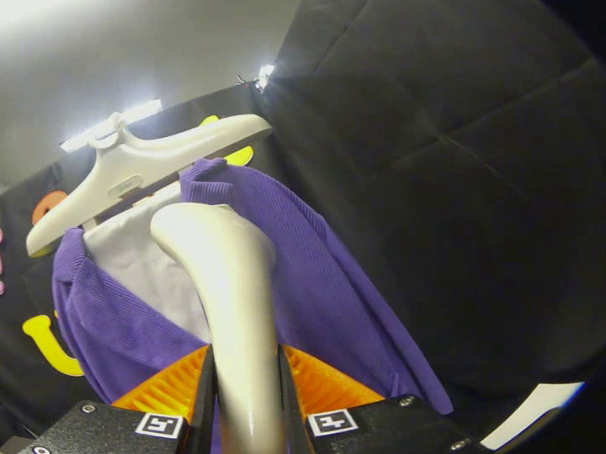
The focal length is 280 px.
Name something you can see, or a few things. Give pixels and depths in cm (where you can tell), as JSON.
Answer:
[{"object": "cream garment steamer", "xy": [228, 282], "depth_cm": 12.8}, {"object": "purple ribbed garment", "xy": [319, 291], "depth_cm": 25.5}, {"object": "white hanger", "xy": [134, 165]}]

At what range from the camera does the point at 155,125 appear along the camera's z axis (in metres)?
0.91

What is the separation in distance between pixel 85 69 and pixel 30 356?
2295 millimetres

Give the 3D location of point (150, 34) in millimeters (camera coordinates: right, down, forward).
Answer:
(-1079, -1785, 1402)

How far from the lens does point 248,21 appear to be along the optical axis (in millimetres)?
1832

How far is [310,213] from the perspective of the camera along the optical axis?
29.3 cm

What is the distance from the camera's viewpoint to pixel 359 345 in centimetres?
25.2

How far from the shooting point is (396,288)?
88.7 centimetres

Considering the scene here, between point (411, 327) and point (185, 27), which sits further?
point (185, 27)

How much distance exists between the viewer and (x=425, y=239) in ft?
2.31

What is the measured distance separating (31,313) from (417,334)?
131.3cm

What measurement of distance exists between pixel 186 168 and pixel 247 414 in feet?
0.96

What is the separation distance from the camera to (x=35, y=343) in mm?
487

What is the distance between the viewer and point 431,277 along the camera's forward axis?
2.383 ft

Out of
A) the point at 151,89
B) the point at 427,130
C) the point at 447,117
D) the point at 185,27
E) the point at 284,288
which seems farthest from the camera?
the point at 151,89

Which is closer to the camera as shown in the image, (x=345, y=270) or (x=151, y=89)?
(x=345, y=270)

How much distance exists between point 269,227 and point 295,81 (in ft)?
2.81

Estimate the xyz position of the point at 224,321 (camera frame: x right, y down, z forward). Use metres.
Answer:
(-0.036, 0.052, 0.120)
